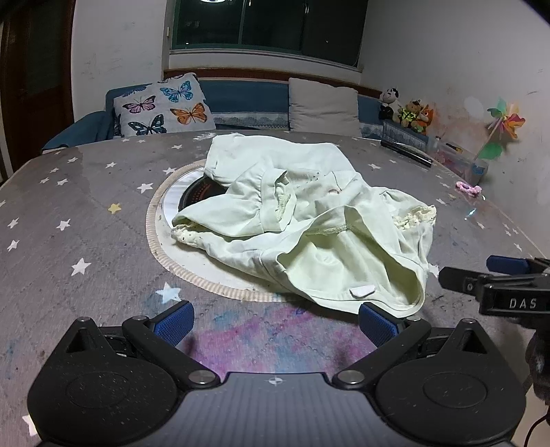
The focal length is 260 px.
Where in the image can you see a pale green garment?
(303,220)

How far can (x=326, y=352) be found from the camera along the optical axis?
0.575ft

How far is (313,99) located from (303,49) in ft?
3.69

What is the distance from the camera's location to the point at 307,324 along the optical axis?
194 millimetres

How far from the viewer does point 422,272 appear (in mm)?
213

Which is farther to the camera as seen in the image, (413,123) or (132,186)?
(413,123)

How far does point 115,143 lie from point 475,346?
0.66 meters

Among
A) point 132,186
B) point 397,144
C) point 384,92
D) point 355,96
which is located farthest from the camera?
point 384,92

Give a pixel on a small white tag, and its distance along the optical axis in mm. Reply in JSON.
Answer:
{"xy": [362, 291], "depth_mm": 214}

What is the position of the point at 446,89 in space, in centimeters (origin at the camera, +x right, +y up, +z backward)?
(132.9, 119.3, -141.7)

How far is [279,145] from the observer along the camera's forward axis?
476 mm

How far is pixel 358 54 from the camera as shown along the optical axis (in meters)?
2.31

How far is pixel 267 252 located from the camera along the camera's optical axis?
21.0 centimetres

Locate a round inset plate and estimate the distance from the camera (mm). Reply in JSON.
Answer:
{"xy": [165, 220], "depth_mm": 271}

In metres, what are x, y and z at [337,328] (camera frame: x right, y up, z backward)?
(0.048, -0.070, -0.193)

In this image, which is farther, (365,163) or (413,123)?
(413,123)

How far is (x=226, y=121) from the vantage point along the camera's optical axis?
1.71 meters

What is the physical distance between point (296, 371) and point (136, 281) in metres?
0.15

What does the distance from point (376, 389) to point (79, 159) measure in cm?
60.2

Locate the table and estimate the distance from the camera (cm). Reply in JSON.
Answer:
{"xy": [69, 213], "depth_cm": 25.8}

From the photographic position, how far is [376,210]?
283 mm
